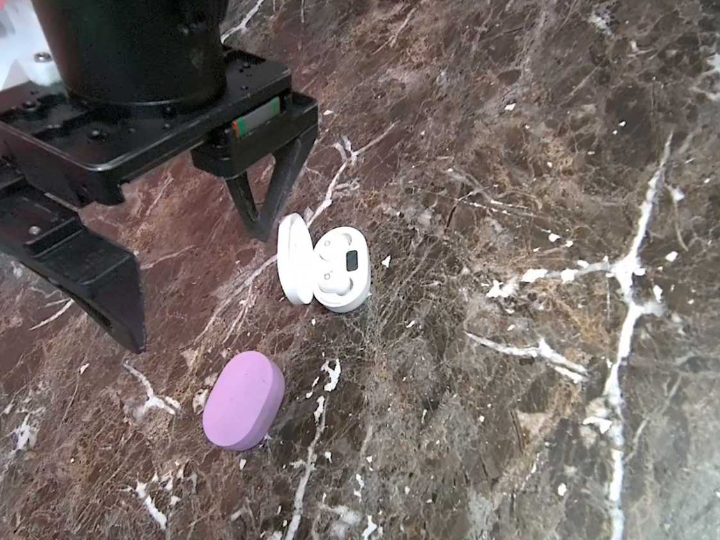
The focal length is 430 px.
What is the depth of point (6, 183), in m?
0.15
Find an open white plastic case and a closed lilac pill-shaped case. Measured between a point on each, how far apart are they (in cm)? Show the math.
Open white plastic case: at (333, 270), depth ≈ 29.5 cm
Closed lilac pill-shaped case: at (244, 400), depth ≈ 27.0 cm
Gap across the image ≈ 9.6 cm
Depth gap = 29.5 - 27.0 = 2.5 cm
Straight-line distance = √(gap across the image² + depth gap²) = √(9.6² + 2.5²) = 9.9 cm
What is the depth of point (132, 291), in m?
0.16
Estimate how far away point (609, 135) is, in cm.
29.6
